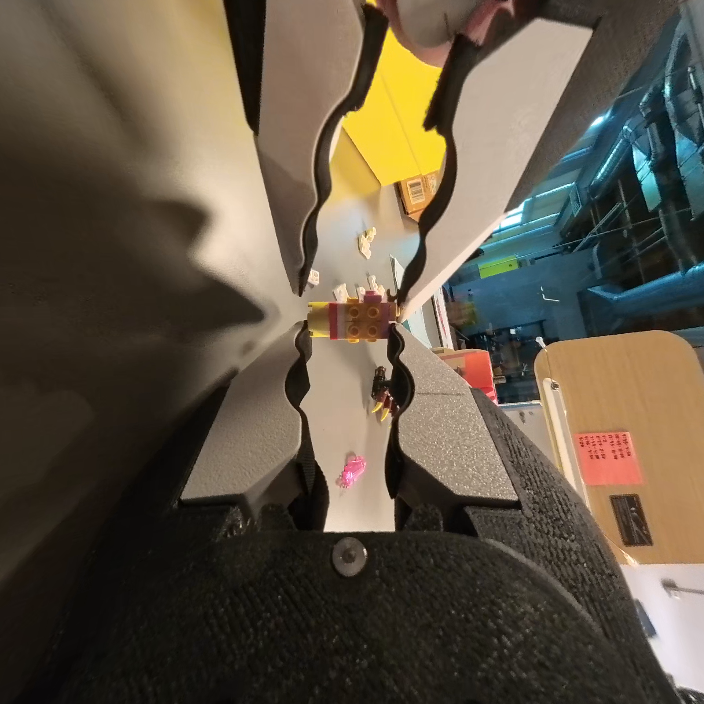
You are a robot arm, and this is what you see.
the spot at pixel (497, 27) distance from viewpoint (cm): 7.3
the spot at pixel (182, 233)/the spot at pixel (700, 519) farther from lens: spot at pixel (700, 519)
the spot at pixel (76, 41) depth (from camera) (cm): 8.9
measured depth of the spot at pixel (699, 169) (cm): 266.5
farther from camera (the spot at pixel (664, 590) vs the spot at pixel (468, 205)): spot at pixel (664, 590)
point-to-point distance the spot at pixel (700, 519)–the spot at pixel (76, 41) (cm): 75.8
